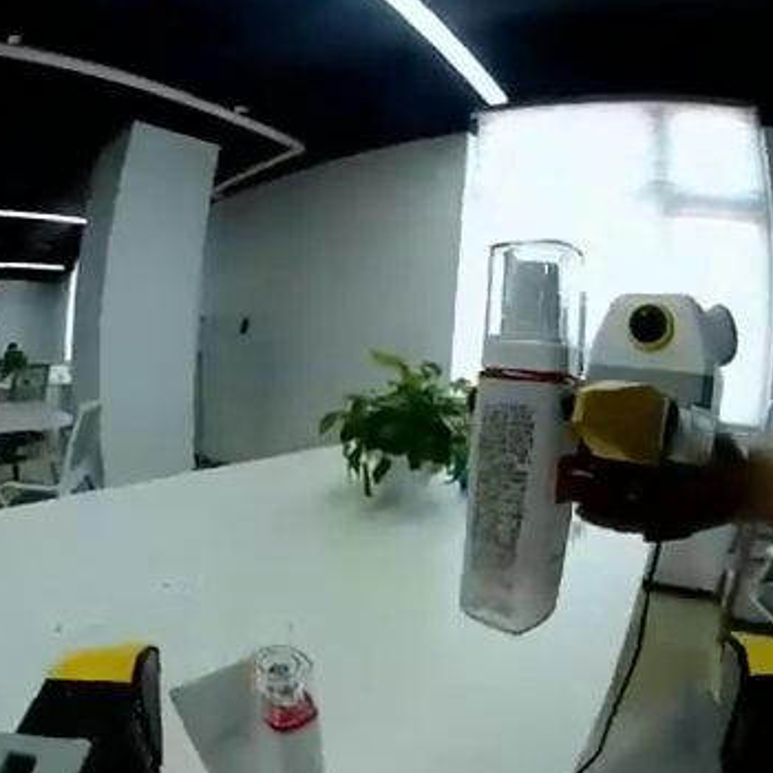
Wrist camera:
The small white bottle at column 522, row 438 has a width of 3.1 cm.
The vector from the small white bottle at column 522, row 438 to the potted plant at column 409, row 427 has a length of 92.3 cm.
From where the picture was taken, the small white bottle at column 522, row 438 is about 13.6 cm away.
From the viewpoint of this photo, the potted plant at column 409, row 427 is 105.4 cm away.
